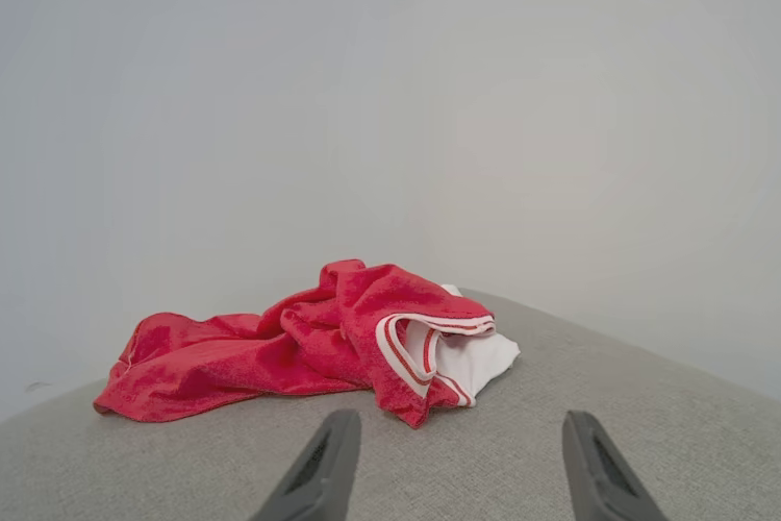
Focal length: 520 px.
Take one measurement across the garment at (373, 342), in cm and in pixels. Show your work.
True size: about 31.7 cm
Edges: (131, 338), (515, 345)
Size in the image = sqrt((515 - 131)^2 + (345 - 338)^2) = 384 px
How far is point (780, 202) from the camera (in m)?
0.47
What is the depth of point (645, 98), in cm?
53.5
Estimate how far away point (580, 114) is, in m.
0.59
